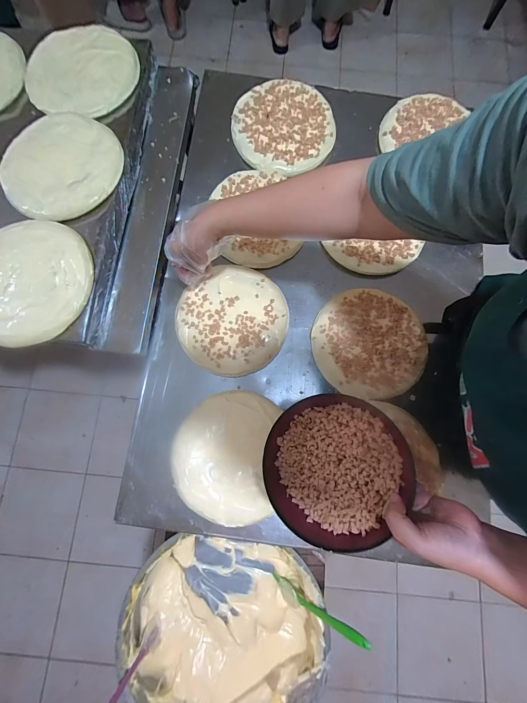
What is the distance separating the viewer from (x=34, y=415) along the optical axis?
1.17 meters

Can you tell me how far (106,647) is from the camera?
1.00 metres

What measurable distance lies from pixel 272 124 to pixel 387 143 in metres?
0.24

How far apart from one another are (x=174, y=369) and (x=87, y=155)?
14.57 inches

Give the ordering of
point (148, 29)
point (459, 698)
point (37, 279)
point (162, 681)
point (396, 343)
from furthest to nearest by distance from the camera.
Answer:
1. point (148, 29)
2. point (459, 698)
3. point (162, 681)
4. point (396, 343)
5. point (37, 279)

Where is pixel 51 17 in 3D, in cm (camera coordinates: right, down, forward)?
(-102.9, -162.1, 141.4)

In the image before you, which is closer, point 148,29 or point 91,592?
point 91,592

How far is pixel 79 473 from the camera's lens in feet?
3.68

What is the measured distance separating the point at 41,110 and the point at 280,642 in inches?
43.70

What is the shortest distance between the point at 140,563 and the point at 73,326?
1.05 metres

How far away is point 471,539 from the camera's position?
27.5 centimetres

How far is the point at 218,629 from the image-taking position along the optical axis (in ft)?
2.06

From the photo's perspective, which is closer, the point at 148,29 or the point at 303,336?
the point at 303,336

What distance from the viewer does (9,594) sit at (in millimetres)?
1021

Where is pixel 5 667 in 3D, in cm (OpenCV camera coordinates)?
(-87.3, 107.1, 98.7)

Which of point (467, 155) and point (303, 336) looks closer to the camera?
point (467, 155)

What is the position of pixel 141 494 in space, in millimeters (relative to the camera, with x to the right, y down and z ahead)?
(-195, 230, 466)

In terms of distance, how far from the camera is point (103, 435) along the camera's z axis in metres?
1.16

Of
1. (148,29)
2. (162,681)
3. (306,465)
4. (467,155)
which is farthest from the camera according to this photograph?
(148,29)

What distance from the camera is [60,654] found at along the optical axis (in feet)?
3.29

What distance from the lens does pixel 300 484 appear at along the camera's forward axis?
374 mm

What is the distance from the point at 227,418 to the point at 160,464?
5.34 inches

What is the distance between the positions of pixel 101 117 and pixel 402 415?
2.382ft
